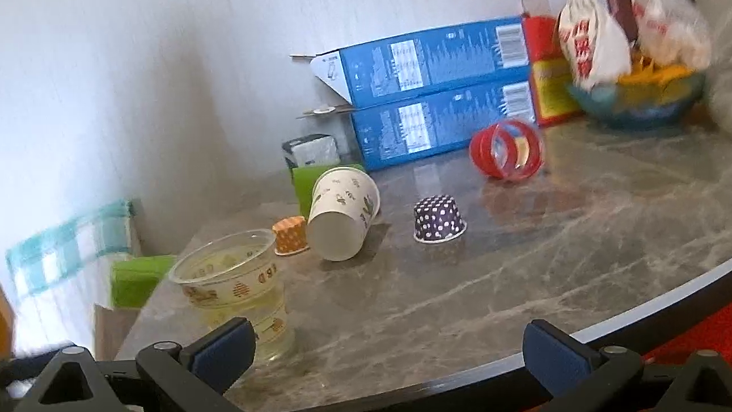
Would a 4 centimetres slot accommodate the white paper cup at pixel (345, 195) widthwise? Reply YES or NO.
=> NO
Guess how far the white paper cup at pixel (345, 195) is from the lens. Use centimetres.
=> 39.3
